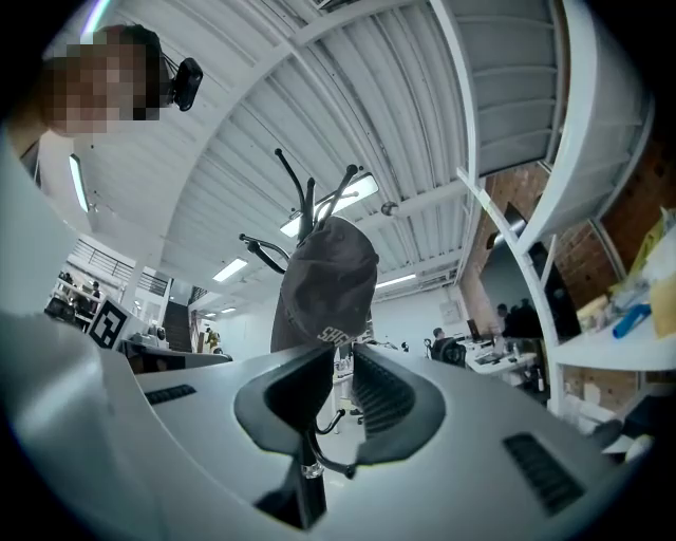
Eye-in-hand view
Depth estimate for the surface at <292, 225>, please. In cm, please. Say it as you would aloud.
one hundred seventy-five centimetres

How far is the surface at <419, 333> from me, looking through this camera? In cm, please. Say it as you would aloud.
three hundred eighty-nine centimetres

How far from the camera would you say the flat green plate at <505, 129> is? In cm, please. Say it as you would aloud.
not in this picture

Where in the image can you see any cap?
<327, 280>

